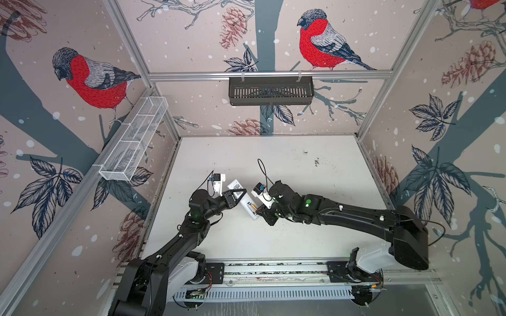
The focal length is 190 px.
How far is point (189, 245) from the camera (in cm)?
57.8
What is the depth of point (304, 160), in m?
1.124
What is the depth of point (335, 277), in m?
0.729
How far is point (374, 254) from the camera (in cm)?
55.5
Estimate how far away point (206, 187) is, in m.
0.775
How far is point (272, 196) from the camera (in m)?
0.603
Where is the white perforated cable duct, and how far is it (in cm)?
(268, 292), 71.2 cm
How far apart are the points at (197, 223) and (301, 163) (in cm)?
66.6
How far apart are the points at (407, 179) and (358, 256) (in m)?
0.461
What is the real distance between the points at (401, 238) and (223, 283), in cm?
63.2
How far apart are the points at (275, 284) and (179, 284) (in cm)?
36.1
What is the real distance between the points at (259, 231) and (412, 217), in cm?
58.4
